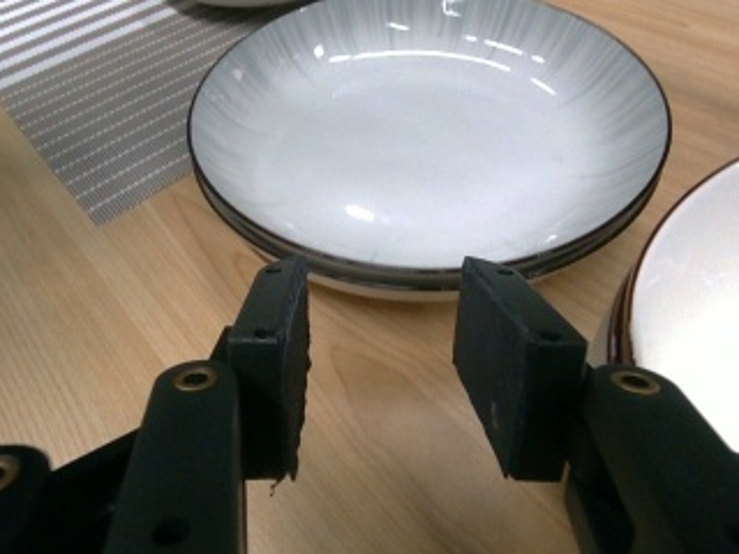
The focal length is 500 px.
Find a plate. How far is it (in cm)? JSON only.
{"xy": [426, 132], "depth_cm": 22.4}
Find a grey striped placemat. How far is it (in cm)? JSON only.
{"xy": [91, 68], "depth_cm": 30.3}
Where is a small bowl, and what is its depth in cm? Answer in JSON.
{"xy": [714, 322], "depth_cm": 10.1}
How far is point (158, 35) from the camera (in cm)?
32.0
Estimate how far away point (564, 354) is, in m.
0.071
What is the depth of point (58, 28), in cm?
33.8
